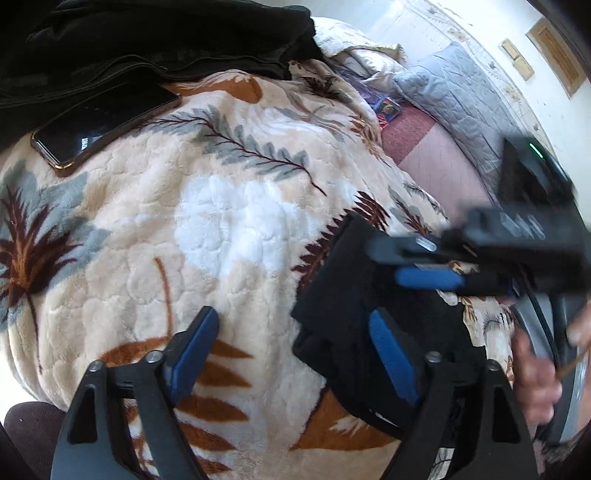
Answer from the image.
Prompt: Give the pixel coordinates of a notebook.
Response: Not in this picture

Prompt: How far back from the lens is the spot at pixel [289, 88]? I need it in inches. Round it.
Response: 14

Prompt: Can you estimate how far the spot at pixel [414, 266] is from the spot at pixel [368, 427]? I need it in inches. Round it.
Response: 5

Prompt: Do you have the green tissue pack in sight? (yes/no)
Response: No

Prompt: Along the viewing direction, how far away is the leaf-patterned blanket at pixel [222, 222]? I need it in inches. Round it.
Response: 6

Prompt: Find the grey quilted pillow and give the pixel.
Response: [458, 92]

